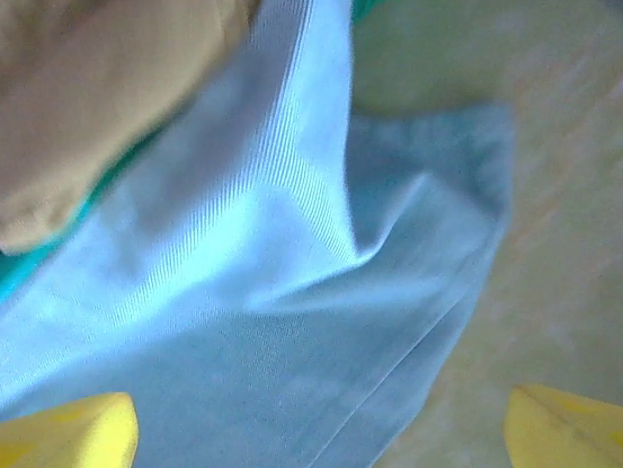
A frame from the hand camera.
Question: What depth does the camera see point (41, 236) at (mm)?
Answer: 164

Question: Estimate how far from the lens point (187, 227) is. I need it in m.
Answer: 0.170

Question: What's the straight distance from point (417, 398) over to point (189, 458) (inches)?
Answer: 5.4

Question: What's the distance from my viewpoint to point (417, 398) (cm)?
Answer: 23.0

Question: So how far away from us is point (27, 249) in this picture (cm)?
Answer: 17.2

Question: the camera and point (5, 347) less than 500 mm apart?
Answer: Yes.

